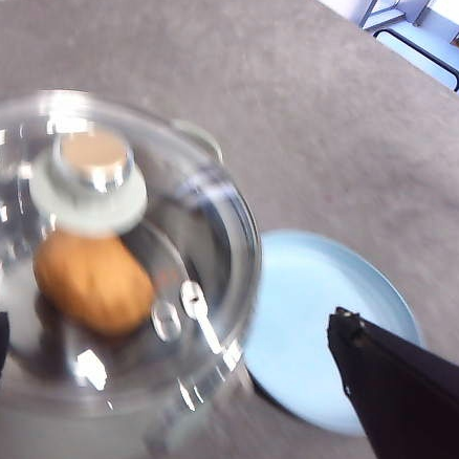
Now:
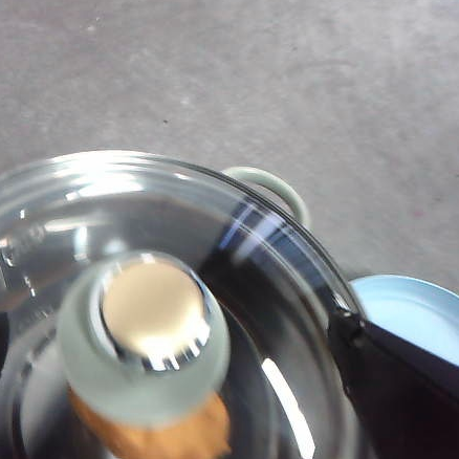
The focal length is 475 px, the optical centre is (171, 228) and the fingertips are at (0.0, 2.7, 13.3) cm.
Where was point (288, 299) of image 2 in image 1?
[199, 206]
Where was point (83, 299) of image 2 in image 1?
[50, 155]
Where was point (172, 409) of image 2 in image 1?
[100, 221]
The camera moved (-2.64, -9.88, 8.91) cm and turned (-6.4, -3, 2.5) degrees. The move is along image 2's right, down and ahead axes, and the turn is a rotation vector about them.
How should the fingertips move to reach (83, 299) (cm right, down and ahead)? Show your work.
Same point in image 1: (50, 155)
Lens distortion: small
Without the rotation = (50, 155) rotated by (6.4, 3, -2.5) degrees = (69, 106)
Shift in y = 106 − 299 = -193 px
Pixels from centre = 106 − 228 = -122 px
Depth = (focal length × move down − pixels from centre × move ahead) ÷ shift = (475 × (-9.88) − (-122) × 8.91) ÷ (-193) = (-4693 − (-1087.02)) ÷ (-193) = -3605.98 ÷ (-193) = 18.7 cm
Right of the camera = (x − centre x) × depth ÷ focal length = (83 − 171) × 18.7 ÷ 475 = -3.5 cm
Down from the camera = (y − centre y) × depth ÷ focal length = (299 − 228) × 18.7 ÷ 475 = 2.8 cm
Offset = (right, down, depth) − fingertips = (-3.5, 2.8, 18.7) − (0.0, 2.7, 13.3) = (-3.5, 0.1, 5.4) cm
If I closed now, would that point be between the fingertips? no
